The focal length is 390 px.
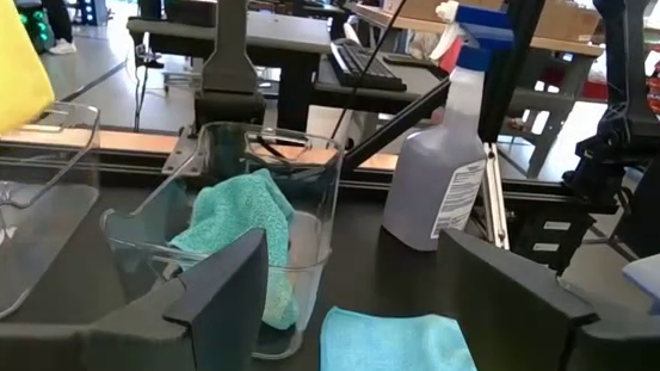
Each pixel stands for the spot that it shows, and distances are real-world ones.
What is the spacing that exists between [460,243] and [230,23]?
47.8cm

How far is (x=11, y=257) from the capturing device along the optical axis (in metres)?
0.353

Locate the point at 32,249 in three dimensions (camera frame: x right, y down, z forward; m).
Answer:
(-0.291, 0.063, 0.367)

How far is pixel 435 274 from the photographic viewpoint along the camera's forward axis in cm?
44.7

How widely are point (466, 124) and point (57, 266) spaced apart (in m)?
0.464

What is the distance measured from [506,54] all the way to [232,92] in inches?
13.74

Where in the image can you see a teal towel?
(247, 224)

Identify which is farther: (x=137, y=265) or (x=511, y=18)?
(x=511, y=18)

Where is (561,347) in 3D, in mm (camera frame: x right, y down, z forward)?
(36, 25, 61)

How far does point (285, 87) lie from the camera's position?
91.1cm

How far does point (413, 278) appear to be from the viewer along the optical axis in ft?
1.423

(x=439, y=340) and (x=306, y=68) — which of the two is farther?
(x=306, y=68)

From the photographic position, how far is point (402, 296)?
0.404 metres

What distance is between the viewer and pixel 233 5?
485 mm

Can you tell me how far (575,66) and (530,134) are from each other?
524 millimetres

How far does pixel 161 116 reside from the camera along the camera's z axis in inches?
116.92

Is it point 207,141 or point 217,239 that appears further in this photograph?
point 207,141

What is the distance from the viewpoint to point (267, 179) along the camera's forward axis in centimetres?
43.9
